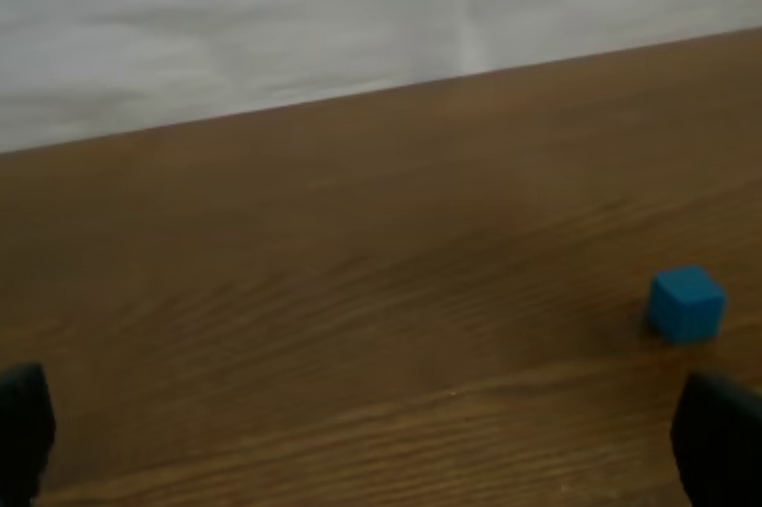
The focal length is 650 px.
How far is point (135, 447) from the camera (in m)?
0.304
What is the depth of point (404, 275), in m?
0.401
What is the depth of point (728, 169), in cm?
47.7
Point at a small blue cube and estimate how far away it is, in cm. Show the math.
Pixel: (686, 297)
Endpoints: (686, 267), (686, 341)
Size in pixels = 341 − 267 = 74 px
Actual size ≈ 3.8 cm
Depth = focal length × actual size ÷ size in pixels = 650 × 3.8 ÷ 74 = 33.4 cm
